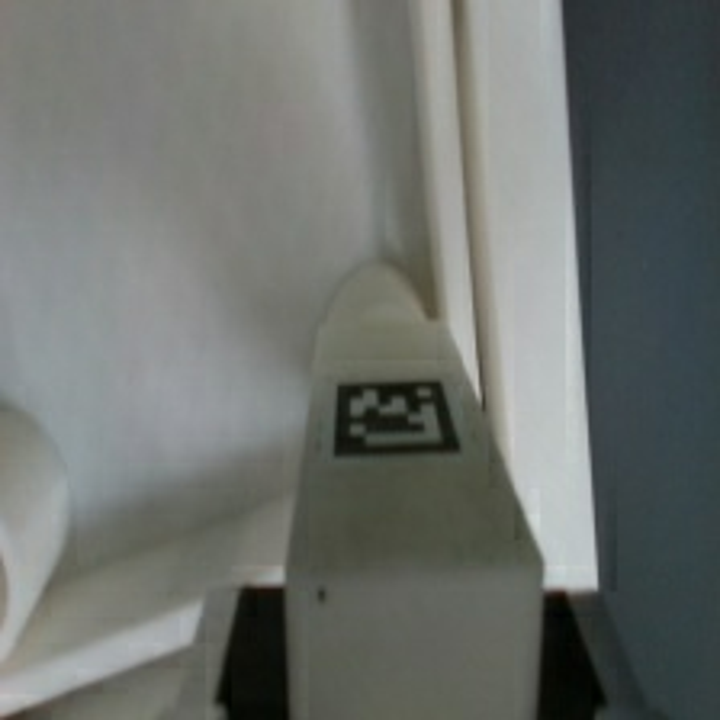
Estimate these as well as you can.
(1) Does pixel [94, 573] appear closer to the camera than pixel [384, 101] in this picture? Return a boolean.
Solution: False
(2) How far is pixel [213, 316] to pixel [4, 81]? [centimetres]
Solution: 6.5 centimeters.
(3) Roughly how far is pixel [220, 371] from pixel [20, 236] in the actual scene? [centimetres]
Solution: 5.9 centimeters.
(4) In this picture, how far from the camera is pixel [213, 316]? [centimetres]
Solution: 15.1 centimeters.
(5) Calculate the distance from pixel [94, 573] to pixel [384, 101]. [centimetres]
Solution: 12.4 centimeters.
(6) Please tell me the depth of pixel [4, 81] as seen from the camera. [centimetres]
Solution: 13.7 centimeters.
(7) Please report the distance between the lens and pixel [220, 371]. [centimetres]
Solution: 15.5 centimeters.
